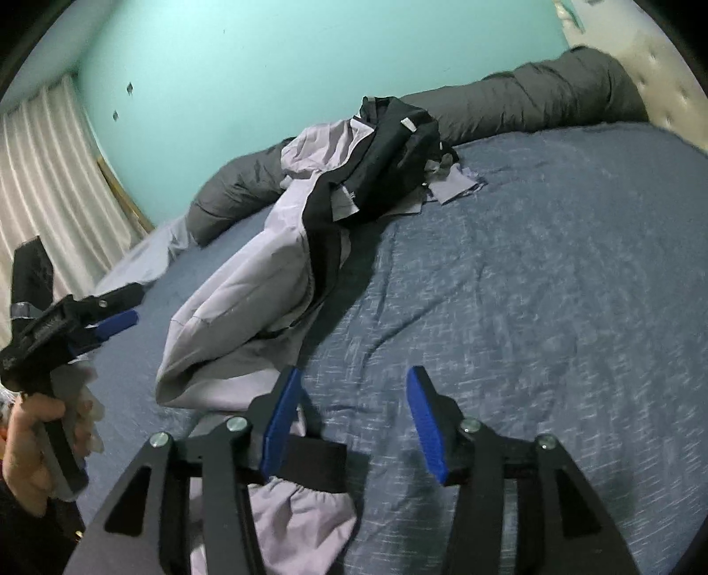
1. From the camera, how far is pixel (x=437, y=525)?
4.8 inches
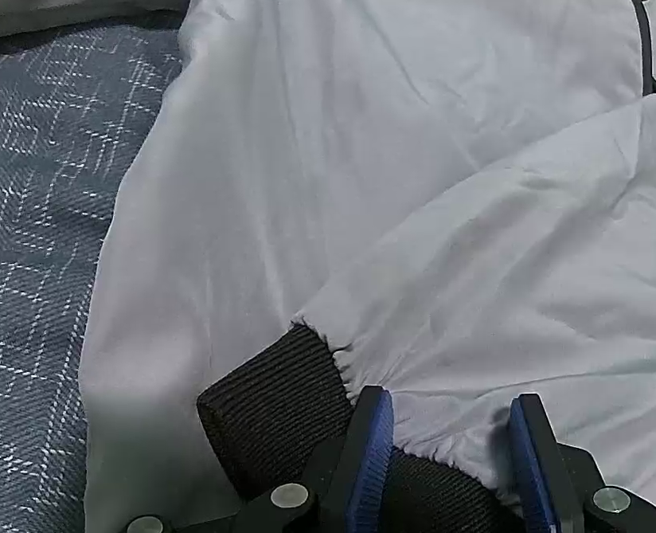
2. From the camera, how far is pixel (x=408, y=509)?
3.7 inches
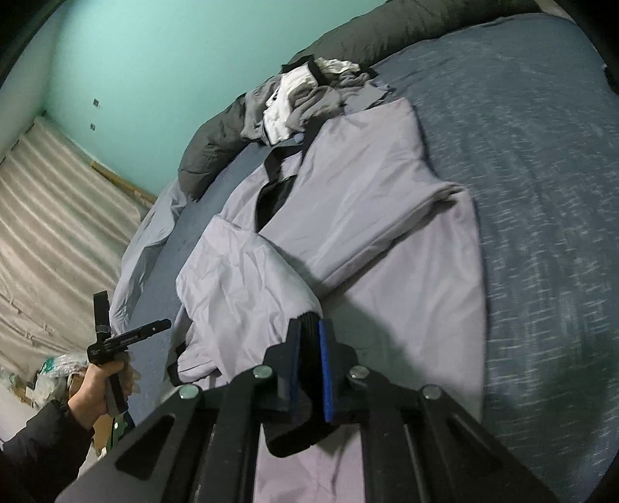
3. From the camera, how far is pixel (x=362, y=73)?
18.5 inches
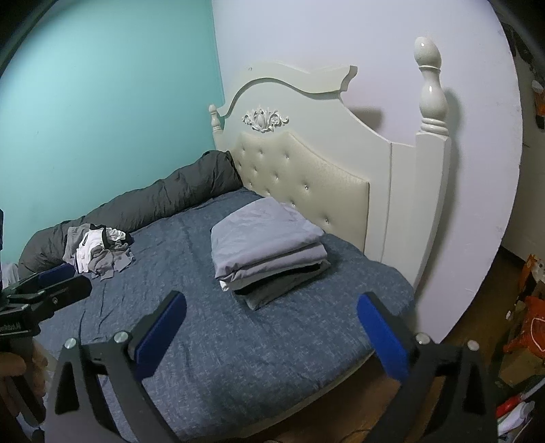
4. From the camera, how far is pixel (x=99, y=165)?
40.3 inches
